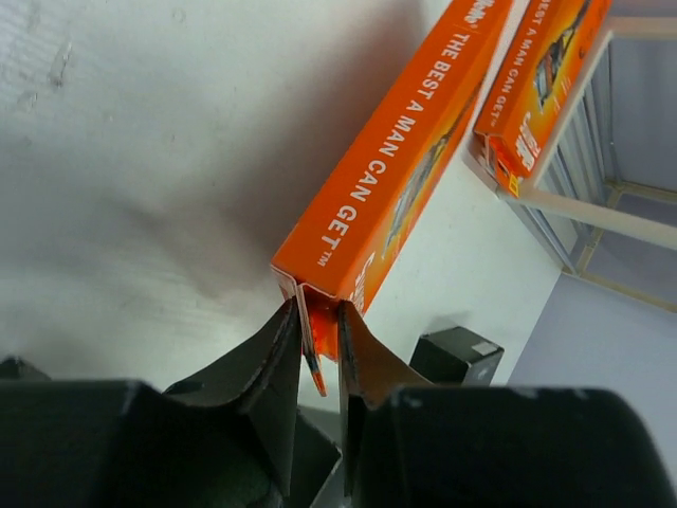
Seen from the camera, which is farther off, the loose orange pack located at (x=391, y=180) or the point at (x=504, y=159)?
point at (x=504, y=159)
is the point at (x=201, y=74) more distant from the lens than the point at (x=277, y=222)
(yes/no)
no
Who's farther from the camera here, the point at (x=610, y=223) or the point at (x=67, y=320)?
point at (x=610, y=223)
